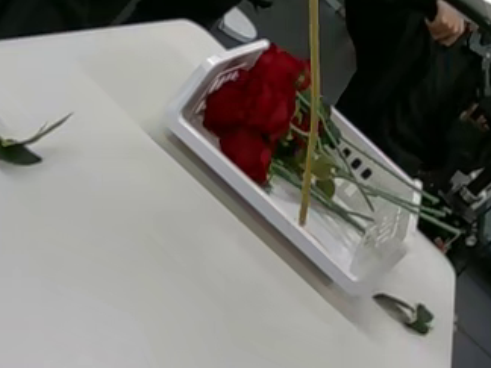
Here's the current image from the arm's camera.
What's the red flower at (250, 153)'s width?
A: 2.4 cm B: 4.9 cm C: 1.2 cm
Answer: B
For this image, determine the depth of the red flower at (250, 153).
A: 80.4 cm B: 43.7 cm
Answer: A
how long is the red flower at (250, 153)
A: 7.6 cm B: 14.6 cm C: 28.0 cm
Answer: A
